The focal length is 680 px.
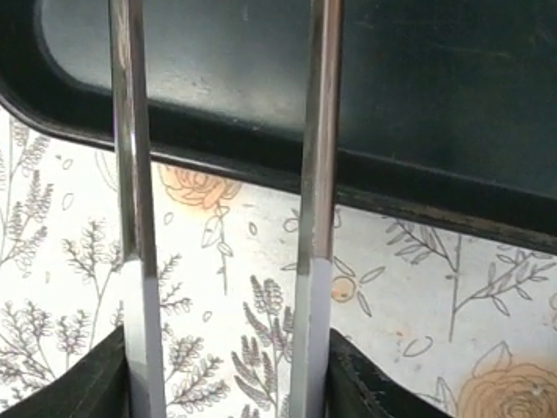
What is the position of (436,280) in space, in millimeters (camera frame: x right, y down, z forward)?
(54, 25, 236)

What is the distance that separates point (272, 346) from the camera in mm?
242

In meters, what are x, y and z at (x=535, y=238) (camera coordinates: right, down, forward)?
(0.076, 0.009, 0.207)

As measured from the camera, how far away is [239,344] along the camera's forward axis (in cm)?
24.3

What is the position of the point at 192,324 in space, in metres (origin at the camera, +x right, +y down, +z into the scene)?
(-0.032, 0.042, 0.243)

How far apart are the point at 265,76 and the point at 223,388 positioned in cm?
11.2

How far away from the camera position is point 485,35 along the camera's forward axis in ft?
0.73

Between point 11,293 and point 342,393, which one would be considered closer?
point 342,393

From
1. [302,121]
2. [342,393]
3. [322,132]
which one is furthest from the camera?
[302,121]

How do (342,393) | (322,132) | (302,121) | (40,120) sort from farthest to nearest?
1. (302,121)
2. (40,120)
3. (322,132)
4. (342,393)

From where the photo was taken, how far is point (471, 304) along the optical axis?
0.775 ft

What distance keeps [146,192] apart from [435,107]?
0.13 m

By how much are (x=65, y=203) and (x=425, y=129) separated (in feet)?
0.42

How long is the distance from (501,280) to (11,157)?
17.6 cm

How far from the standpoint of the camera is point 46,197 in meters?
0.24

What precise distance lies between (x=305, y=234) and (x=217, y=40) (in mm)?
124

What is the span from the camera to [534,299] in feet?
0.77

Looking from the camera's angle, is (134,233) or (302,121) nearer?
(134,233)

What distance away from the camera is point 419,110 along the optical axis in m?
0.23

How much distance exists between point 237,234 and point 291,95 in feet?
0.17

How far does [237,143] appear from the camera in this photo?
220mm

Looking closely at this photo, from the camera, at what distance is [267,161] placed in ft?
0.70
